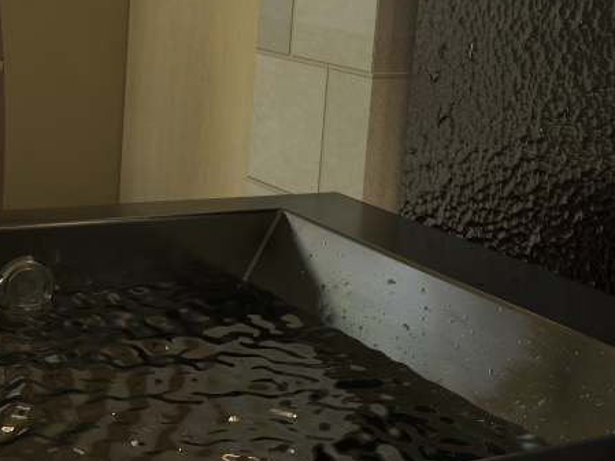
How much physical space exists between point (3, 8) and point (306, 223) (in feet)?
7.60

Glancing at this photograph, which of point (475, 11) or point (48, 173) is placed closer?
point (475, 11)

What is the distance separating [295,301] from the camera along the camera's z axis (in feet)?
6.15

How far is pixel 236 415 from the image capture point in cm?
143

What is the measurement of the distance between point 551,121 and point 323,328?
607mm

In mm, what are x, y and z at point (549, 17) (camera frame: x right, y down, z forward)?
(410, -363, 2085)

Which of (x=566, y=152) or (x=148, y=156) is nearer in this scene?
(x=566, y=152)

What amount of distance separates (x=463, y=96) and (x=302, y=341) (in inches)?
30.0

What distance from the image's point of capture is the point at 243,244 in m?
1.97

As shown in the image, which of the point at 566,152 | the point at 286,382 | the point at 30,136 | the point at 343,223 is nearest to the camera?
the point at 286,382

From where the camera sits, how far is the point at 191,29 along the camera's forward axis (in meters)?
3.78

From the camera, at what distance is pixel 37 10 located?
397 cm

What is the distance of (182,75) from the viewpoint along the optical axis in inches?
151

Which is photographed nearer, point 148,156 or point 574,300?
point 574,300

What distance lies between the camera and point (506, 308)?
5.16 ft

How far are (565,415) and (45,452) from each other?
589mm

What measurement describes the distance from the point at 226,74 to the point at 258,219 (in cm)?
171

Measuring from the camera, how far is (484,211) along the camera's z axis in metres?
2.26

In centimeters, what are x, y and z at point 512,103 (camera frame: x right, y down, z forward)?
(36, -23, 218)

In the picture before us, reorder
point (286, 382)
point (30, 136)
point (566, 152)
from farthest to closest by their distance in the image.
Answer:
1. point (30, 136)
2. point (566, 152)
3. point (286, 382)

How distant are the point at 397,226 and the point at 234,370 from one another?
0.47m

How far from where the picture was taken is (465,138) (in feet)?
7.50

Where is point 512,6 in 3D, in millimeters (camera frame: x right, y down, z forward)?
(361, -396, 2157)
